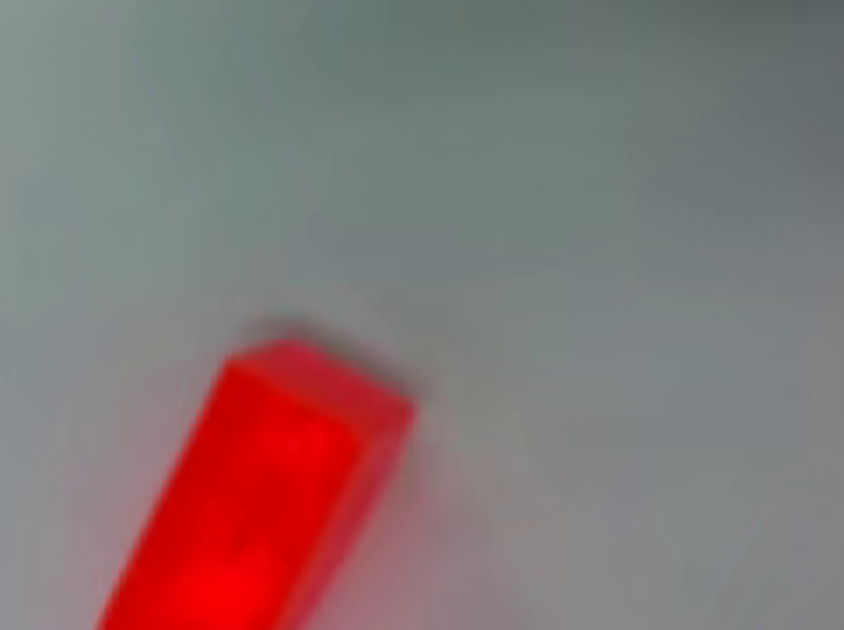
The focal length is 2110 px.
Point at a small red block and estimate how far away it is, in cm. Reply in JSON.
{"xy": [295, 442], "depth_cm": 19.9}
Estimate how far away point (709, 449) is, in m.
0.21
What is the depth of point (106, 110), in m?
0.24
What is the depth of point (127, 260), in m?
0.23
